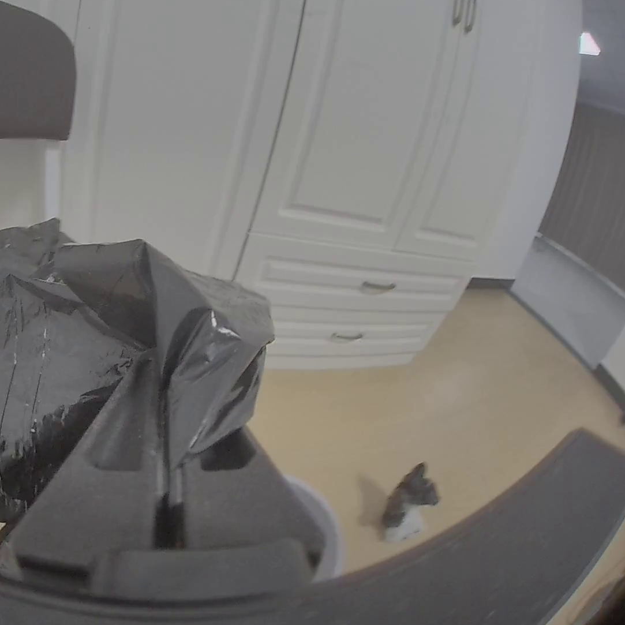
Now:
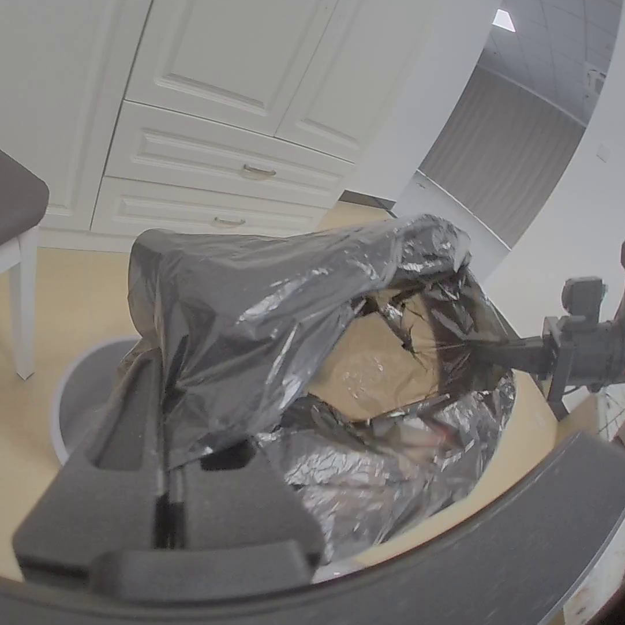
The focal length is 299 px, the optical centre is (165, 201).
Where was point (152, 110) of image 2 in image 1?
[276, 239]
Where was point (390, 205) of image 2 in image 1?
[510, 284]
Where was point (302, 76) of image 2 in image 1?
[417, 187]
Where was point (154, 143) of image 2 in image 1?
[277, 268]
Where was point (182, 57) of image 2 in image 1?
[304, 188]
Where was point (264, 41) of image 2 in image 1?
[379, 161]
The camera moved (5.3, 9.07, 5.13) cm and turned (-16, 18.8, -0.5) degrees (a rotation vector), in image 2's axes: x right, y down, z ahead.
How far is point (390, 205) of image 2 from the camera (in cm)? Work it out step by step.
Same point in image 1: (510, 284)
Lens distortion: too large to triangulate
Depth by eye ≈ 215.7 cm
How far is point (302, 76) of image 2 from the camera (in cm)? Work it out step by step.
Same point in image 1: (417, 187)
Lens distortion: too large to triangulate
Depth by eye ≈ 65.0 cm
